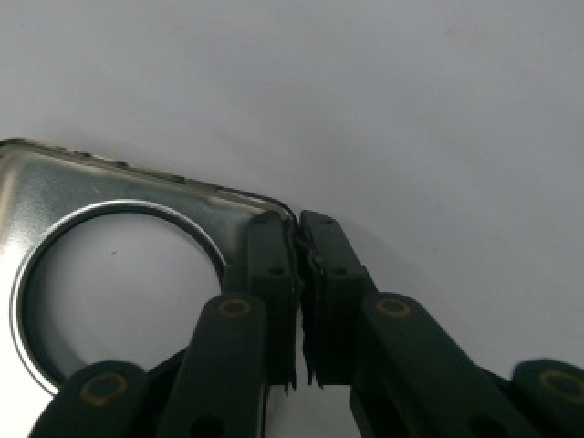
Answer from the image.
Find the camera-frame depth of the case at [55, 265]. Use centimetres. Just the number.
10.4
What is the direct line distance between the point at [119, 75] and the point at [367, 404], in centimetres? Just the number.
10.3
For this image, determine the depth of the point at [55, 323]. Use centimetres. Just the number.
10.3
